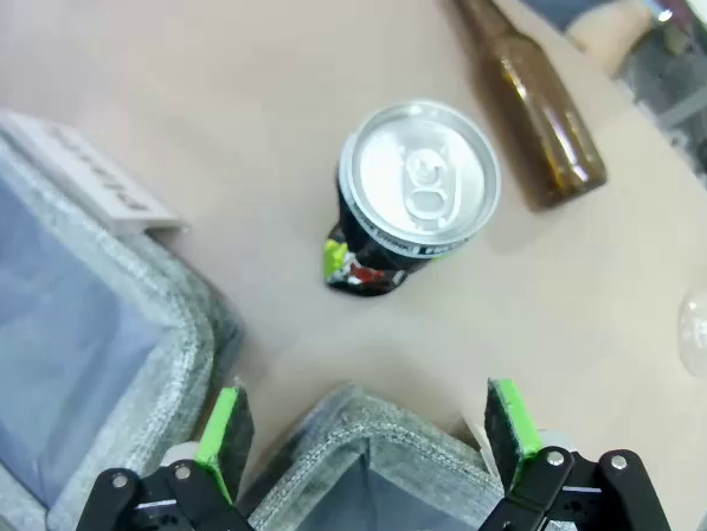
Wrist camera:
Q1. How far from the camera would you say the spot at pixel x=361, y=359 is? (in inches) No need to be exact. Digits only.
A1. 10

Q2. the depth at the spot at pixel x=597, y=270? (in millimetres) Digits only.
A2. 286

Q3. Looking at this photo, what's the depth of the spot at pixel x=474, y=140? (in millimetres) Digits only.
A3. 148

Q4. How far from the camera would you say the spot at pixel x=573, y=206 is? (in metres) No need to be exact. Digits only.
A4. 0.29

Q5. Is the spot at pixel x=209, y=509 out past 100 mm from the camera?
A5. No.

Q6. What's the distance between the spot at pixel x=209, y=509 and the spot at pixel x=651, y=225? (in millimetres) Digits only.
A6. 370

